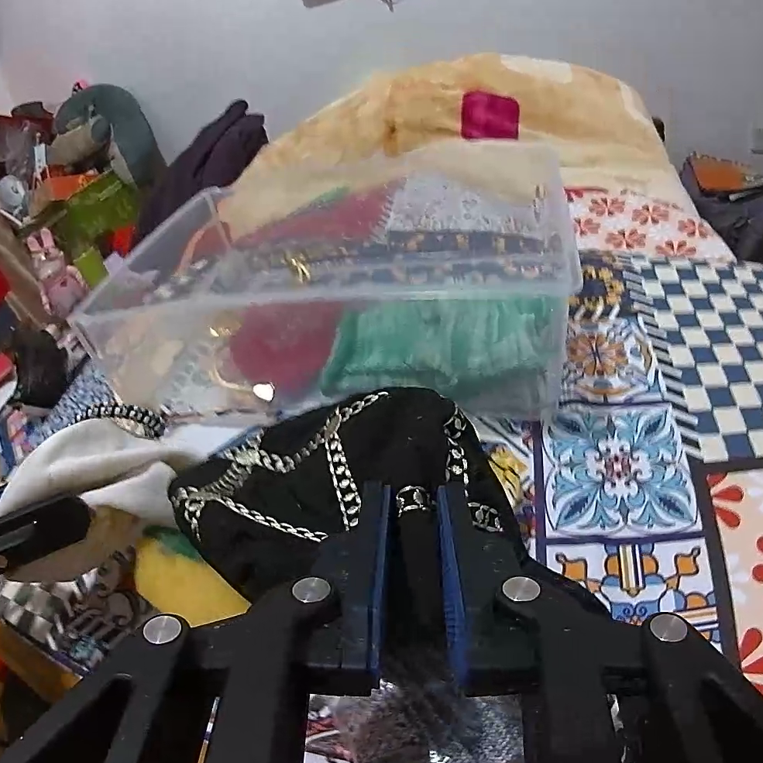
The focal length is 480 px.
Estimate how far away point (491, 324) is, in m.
0.173
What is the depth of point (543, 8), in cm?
104.7
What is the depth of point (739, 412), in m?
0.188
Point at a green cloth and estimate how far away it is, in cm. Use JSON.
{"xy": [448, 345], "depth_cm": 18.5}
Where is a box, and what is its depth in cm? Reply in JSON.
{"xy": [220, 331], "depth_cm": 20.3}
